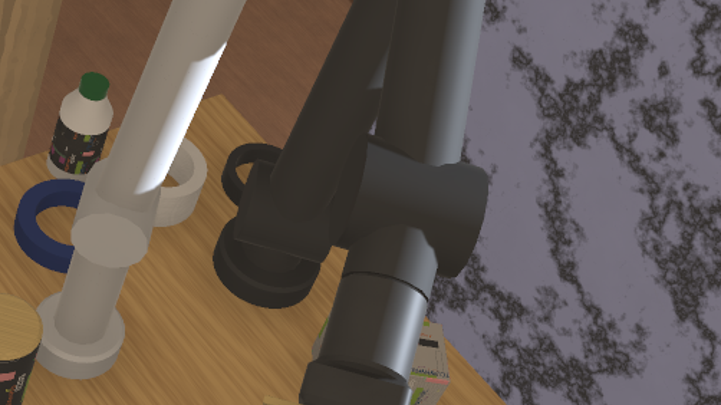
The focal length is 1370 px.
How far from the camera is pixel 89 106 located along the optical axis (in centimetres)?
142.2

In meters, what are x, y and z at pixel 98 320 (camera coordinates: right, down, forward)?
(-0.246, 0.111, 1.282)

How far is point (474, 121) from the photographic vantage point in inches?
66.24

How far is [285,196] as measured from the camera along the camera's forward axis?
53.88 inches

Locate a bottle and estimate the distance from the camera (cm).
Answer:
[81,128], 142.9 cm

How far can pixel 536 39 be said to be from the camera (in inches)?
62.06

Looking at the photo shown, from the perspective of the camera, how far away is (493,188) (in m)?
1.695

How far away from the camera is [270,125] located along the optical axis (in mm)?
2951

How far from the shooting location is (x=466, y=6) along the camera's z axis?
102.6cm

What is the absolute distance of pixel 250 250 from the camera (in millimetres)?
1444

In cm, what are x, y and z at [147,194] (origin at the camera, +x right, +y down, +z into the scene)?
(-18.2, -0.7, 116.6)
